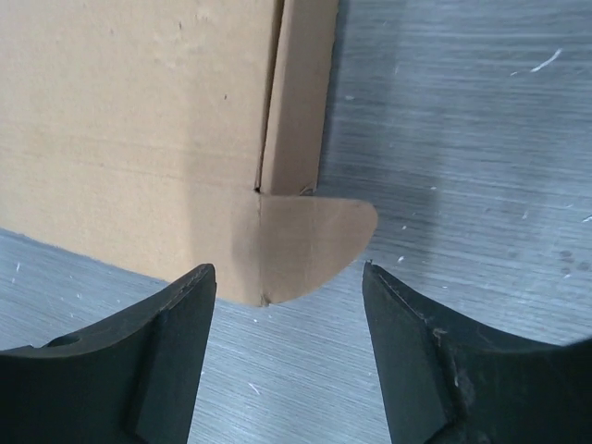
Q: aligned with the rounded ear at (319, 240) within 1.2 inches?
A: Yes.
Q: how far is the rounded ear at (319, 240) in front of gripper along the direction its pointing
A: 0.6 inches.
